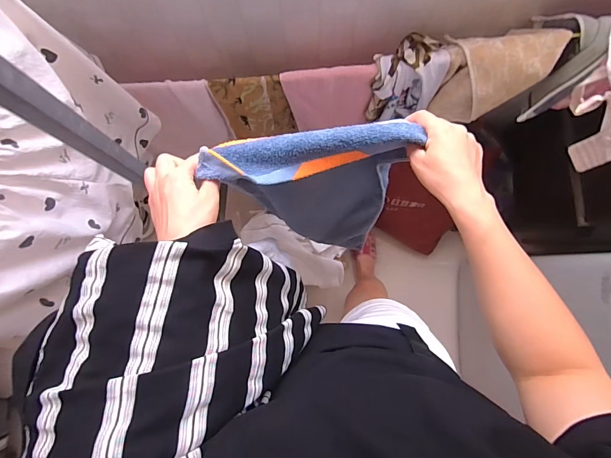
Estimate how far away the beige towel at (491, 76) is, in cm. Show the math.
Endpoints: (428, 109), (572, 33)
Real size ≈ 33.5 cm
Size in pixels = √((572 - 428)² + (109 - 33)²) = 163 px
Focal length ≈ 350 px
Depth = focal length × real size / size in pixels = 350 × 33.5 / 163 = 71.9 cm
